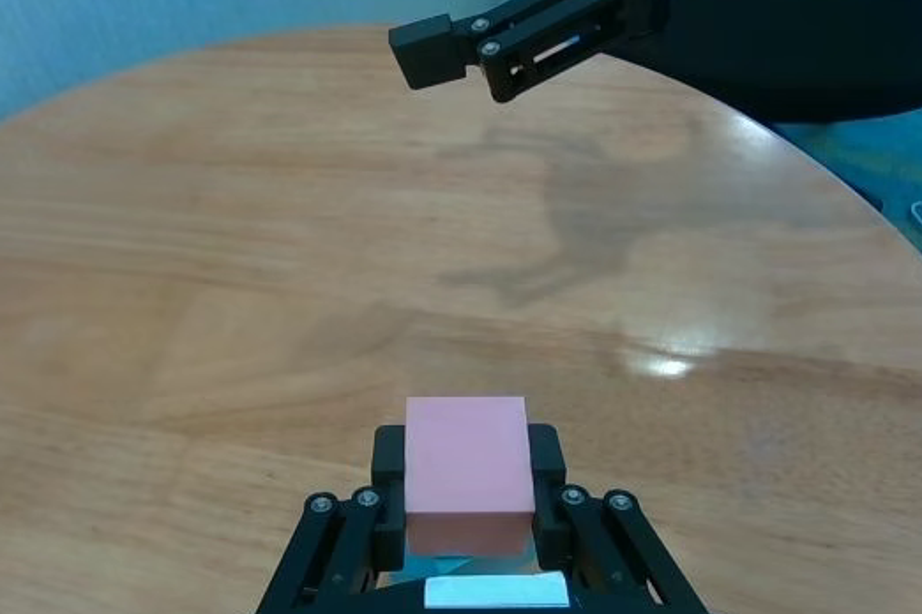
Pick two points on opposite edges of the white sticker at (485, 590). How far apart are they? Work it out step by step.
Real span ≈ 2.2 cm
Opposite edges: (424, 590), (566, 590)
Span in pixels = 566 - 424 = 142 px
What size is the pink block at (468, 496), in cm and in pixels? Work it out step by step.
Real span ≈ 3.7 cm
Opposite edges: (468, 397), (468, 554)
Span in pixels = 554 - 397 = 157 px
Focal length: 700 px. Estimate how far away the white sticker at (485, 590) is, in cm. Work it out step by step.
Depth = focal length · real span / span in pixels = 700 · 2.2 / 142 = 10.8 cm
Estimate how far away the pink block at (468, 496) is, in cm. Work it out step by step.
Depth = focal length · real span / span in pixels = 700 · 3.7 / 157 = 16.5 cm
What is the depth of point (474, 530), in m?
0.157
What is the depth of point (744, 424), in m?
0.258
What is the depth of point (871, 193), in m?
1.332
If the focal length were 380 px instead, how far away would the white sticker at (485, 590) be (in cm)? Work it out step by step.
Depth = focal length · real span / span in pixels = 380 · 2.2 / 142 = 5.9 cm
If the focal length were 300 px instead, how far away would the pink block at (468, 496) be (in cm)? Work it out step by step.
Depth = focal length · real span / span in pixels = 300 · 3.7 / 157 = 7.1 cm
